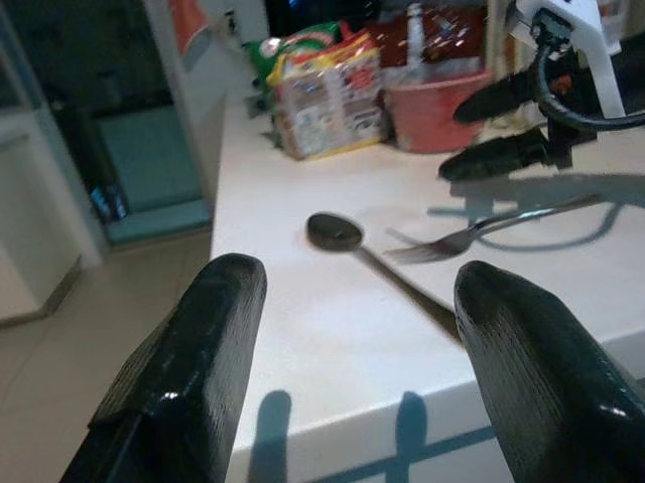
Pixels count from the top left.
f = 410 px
So how far away from us is the point at (531,307) in this picture? Give it in m. 0.073 metres
Tell me the distance from the viewpoint to the spoon at (338,231). Give it in m. 0.321 metres
Check which of the point at (245,366) and the point at (359,190) is farther from the camera. the point at (359,190)
How far does the camera sit from the point at (204,388)? Give it in m. 0.061 metres
Distance of the point at (220,451) from the lens? Give it in m. 0.070 metres
Tell me how far into the scene the point at (394,278) sits, measured from the camera. Give it in m. 0.265 metres
Depth of the point at (390,187) from the viewer? Give it in m. 0.417 metres
